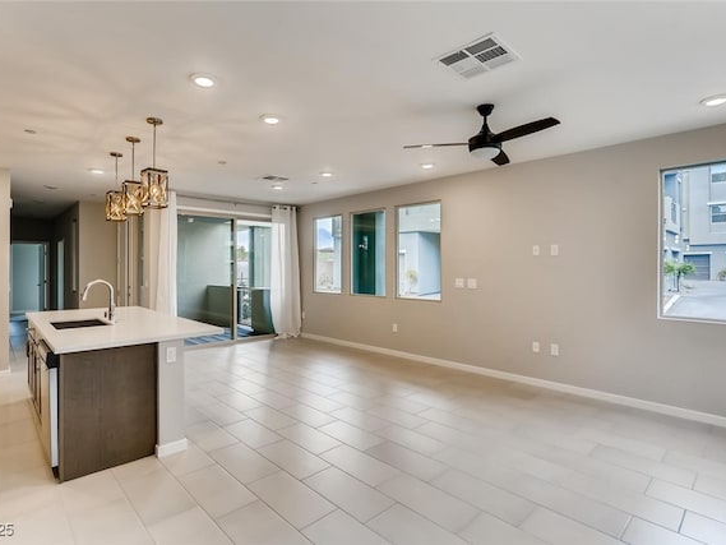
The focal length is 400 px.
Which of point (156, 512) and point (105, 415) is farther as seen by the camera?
point (105, 415)

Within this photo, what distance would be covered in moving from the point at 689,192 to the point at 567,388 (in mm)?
2303

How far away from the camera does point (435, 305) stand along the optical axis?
571cm

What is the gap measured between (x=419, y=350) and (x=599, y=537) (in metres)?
3.85

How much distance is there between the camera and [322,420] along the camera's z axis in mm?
3587

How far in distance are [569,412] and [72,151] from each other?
5.69m

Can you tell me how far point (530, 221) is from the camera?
4.77 m

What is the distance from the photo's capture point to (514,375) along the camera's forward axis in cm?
489

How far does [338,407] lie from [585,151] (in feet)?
12.2

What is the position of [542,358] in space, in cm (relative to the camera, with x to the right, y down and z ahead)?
(207, 99, 467)

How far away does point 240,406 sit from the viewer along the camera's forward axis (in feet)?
12.8

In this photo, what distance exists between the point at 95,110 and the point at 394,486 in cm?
354

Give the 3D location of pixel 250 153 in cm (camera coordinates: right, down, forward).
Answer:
(-123, -130, 432)

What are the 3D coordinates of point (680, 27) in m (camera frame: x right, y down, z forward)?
(1.66, -1.28, 2.14)

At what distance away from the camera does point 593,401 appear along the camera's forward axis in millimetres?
4203

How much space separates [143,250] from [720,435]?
296 inches

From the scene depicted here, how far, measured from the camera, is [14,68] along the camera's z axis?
2.40 metres

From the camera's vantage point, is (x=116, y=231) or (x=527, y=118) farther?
(x=116, y=231)

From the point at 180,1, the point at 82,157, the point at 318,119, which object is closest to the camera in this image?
the point at 180,1

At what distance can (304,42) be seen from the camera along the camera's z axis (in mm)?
2213

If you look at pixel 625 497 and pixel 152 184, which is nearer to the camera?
pixel 625 497

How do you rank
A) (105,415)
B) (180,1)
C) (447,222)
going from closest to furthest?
1. (180,1)
2. (105,415)
3. (447,222)

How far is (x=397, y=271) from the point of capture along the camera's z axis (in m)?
6.26
